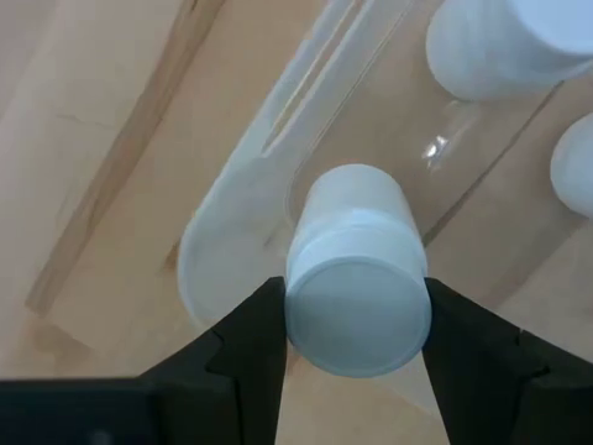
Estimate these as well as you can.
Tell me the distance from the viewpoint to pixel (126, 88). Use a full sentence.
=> As far as I can tell, pixel (126, 88) is 18 centimetres from the camera.
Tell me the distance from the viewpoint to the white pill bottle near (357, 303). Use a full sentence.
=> The camera is separated from the white pill bottle near (357, 303) by 9 centimetres.
